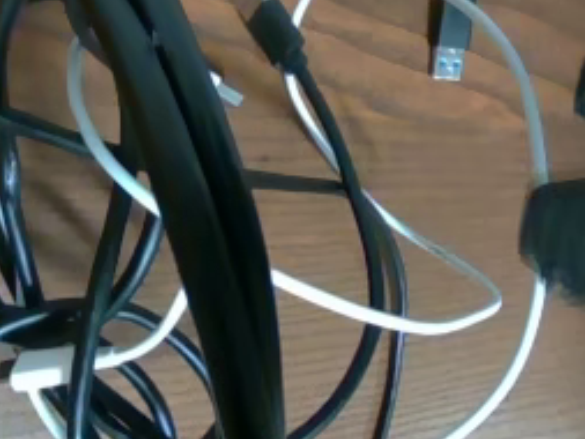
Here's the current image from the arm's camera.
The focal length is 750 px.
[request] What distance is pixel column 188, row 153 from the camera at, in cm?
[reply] Approximately 7.5 centimeters.
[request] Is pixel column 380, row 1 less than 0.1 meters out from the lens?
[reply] No.
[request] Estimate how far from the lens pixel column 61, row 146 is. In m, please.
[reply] 0.214 meters, roughly.
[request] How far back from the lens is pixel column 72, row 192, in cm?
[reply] 22.5 centimeters or so.
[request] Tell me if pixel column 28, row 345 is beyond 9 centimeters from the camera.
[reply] Yes.
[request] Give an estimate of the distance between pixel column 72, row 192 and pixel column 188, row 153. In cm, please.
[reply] Approximately 16.0 centimeters.
